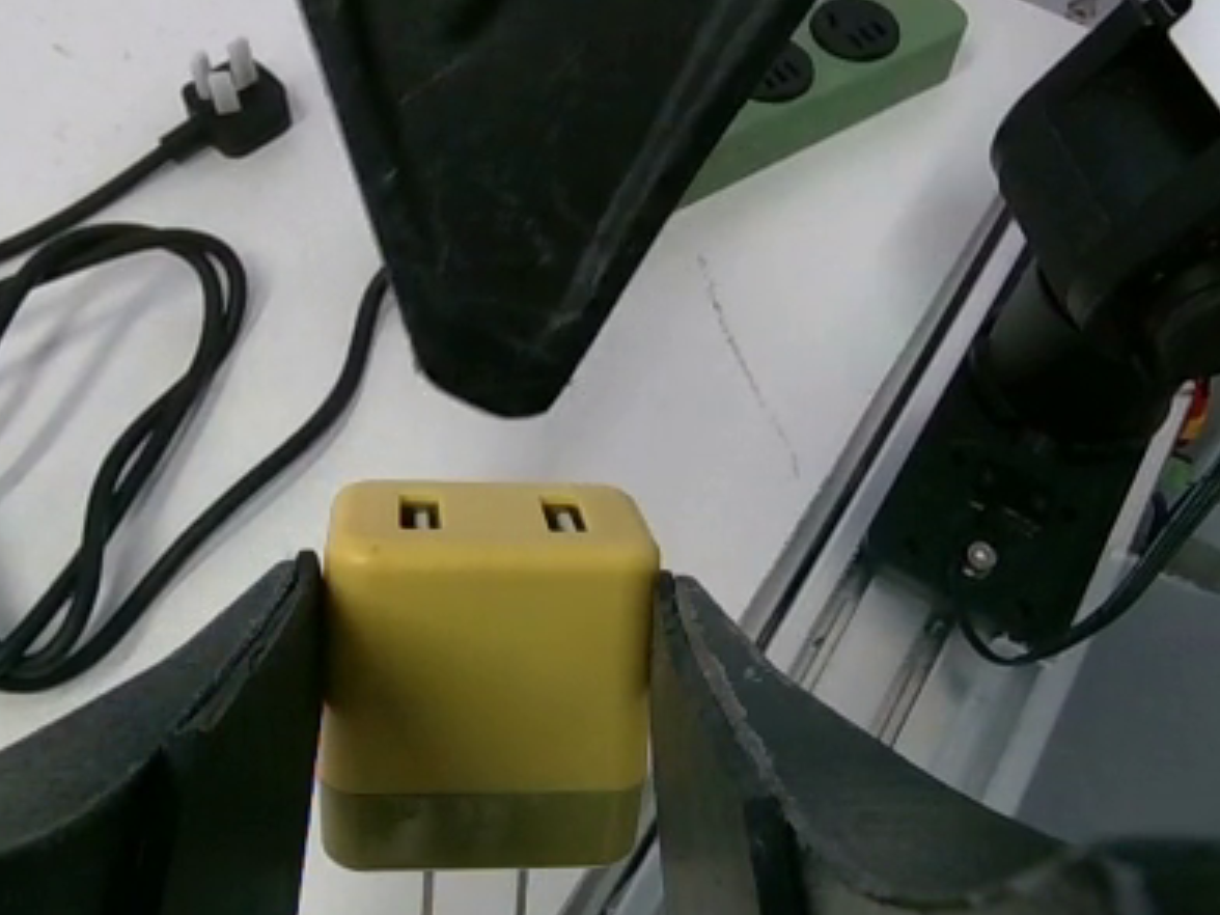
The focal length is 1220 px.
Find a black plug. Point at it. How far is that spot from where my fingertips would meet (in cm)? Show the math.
Where the fingertips would meet: pixel (495, 598), depth ≈ 14.9 cm
Black plug: pixel (241, 110), depth ≈ 48.7 cm
Ahead = object depth - fingertip depth = 48.7 - 14.9 = 33.8 cm
Right of the fingertips ≈ -11.5 cm
Down from the fingertips ≈ -15.5 cm
Straight-line distance = sqrt(ahead^2 + right^2 + down^2) = sqrt(33.8^2 + (-11.5)^2 + (-15.5)^2) = 38.9 cm
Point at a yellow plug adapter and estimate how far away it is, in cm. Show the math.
Pixel: (490, 602)
Opposite edges: (486, 867), (492, 485)
Span in the image = sqrt((492 - 486)^2 + (867 - 485)^2) = 382 px
Real span ≈ 4.8 cm
Depth = focal length * real span / span in the image = 1220 * 4.8 / 382 = 15.3 cm
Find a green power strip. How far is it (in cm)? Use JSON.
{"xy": [882, 42], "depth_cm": 49.6}
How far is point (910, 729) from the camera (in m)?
0.384
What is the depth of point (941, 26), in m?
0.503
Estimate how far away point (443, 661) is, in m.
0.142
